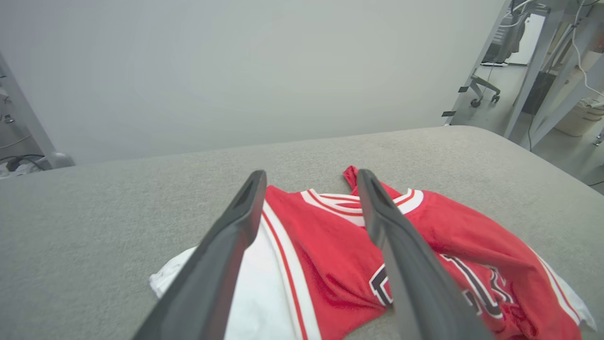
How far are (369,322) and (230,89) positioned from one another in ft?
1.700

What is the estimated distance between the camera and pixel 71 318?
171mm

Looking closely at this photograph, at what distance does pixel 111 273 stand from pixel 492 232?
34.7 centimetres

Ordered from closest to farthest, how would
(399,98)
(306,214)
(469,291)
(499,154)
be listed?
(469,291)
(306,214)
(499,154)
(399,98)

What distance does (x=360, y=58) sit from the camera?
1.948ft

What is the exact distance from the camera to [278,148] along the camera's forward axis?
0.400m

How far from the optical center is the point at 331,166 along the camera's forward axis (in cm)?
36.0

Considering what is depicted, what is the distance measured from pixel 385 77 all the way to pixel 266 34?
13.86 inches

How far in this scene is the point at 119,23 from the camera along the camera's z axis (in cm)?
40.8

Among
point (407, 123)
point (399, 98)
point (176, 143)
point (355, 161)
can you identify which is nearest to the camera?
point (355, 161)

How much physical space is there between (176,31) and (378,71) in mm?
496

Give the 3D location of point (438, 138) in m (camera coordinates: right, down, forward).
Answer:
(0.295, -0.053, 0.493)

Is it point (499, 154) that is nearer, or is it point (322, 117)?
point (499, 154)

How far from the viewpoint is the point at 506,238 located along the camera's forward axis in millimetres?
199

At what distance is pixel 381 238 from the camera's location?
0.078m

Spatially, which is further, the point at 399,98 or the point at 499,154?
the point at 399,98

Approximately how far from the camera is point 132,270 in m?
0.205

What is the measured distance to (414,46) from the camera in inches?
24.44

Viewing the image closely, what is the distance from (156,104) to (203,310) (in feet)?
1.881

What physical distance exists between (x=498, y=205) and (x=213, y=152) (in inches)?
17.27

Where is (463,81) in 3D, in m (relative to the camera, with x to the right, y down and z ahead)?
(0.539, -0.273, 0.753)

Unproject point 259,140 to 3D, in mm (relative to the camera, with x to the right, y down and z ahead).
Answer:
(-118, -64, 648)
